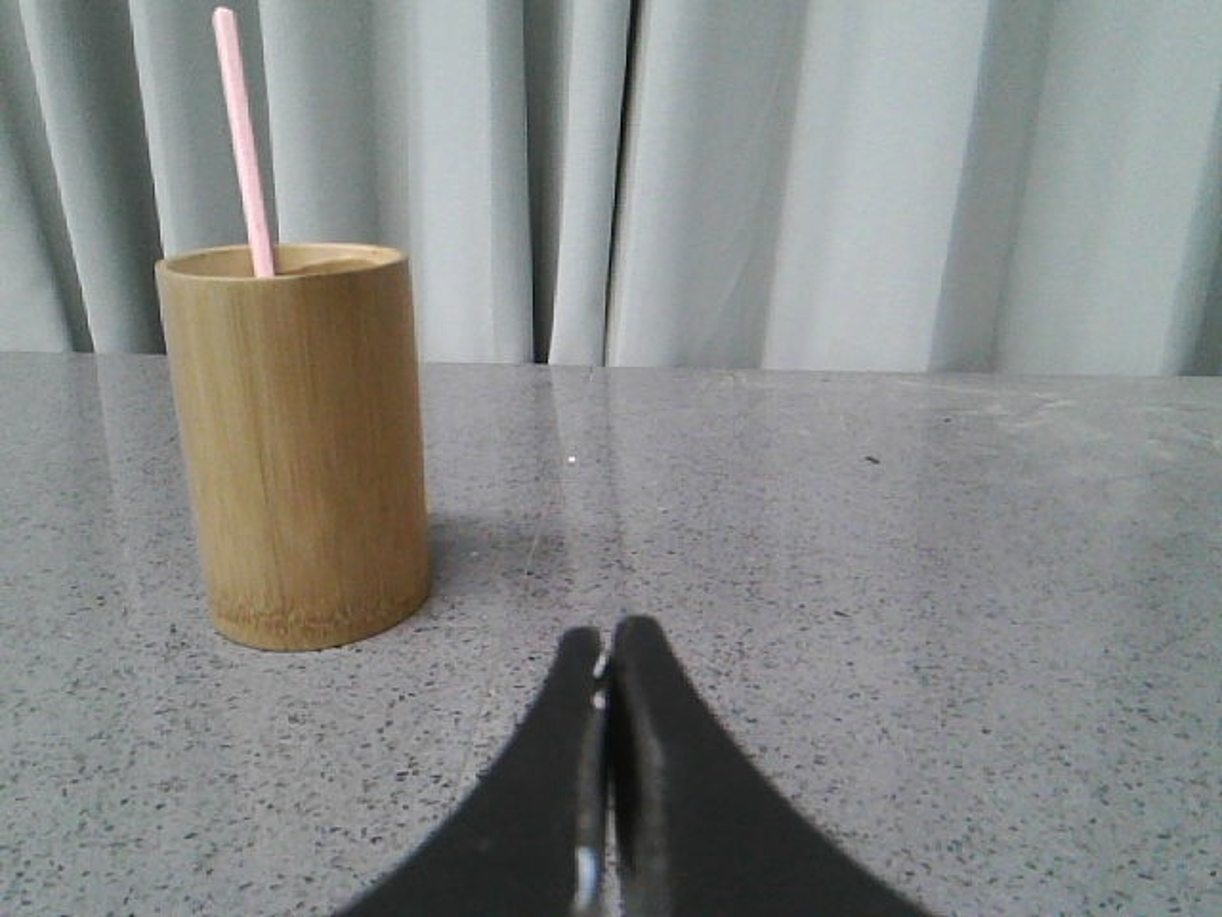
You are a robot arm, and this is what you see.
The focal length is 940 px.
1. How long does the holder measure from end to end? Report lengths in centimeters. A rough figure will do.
Around 15 centimeters
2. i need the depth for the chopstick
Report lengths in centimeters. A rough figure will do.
Around 34 centimeters
